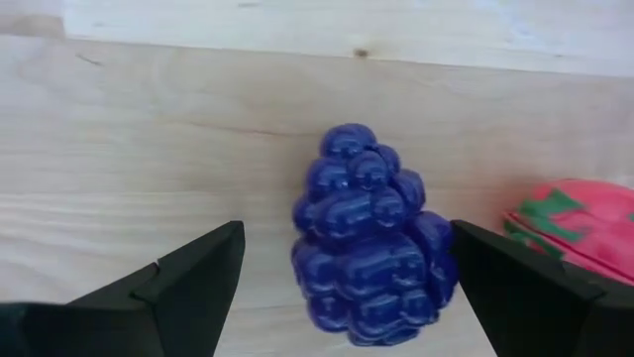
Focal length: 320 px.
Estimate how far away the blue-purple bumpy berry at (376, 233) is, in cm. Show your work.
Real size ~ 4.7 cm
Edges: (295, 241), (451, 226)
Size in pixels = sqrt((451 - 295)**2 + (241 - 226)**2) = 157 px
Depth = focal length * real size / size in pixels = 320 * 4.7 / 157 = 9.6 cm
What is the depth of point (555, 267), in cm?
7.1
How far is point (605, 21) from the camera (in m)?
0.127
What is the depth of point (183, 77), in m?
0.103
